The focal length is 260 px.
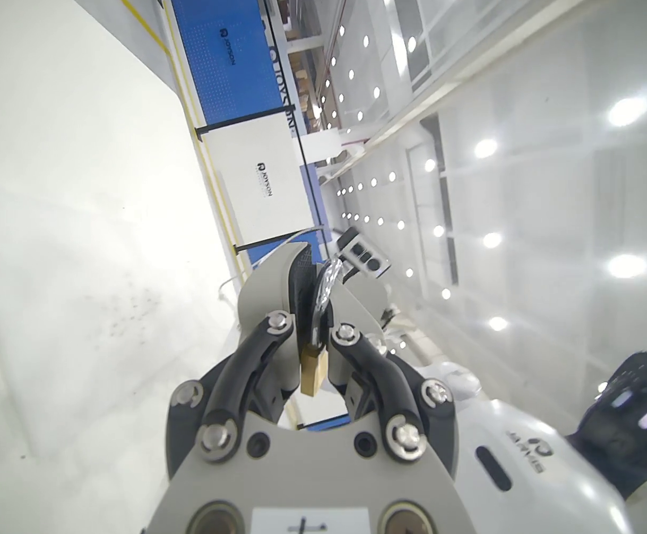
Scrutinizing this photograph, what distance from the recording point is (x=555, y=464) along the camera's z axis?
325 mm

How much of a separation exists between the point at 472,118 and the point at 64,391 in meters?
5.24

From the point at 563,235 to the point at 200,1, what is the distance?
4922mm

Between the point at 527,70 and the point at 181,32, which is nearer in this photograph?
the point at 181,32

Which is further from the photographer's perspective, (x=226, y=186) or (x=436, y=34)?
(x=436, y=34)

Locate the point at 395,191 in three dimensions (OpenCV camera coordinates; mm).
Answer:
(1914, -2007, 6796)

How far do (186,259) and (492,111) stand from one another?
15.780ft

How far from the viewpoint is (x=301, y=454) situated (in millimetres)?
72

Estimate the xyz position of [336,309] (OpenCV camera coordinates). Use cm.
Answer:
(0.7, 2.2, 13.2)

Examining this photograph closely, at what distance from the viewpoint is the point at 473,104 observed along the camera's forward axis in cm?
390.3

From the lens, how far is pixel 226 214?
2.35 meters

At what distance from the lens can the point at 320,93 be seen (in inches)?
297.04

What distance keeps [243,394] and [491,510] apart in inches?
17.57

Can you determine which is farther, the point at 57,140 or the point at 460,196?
the point at 460,196

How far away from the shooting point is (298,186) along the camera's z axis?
237.0cm

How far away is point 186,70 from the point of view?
216.7 cm

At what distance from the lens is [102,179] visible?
290 millimetres
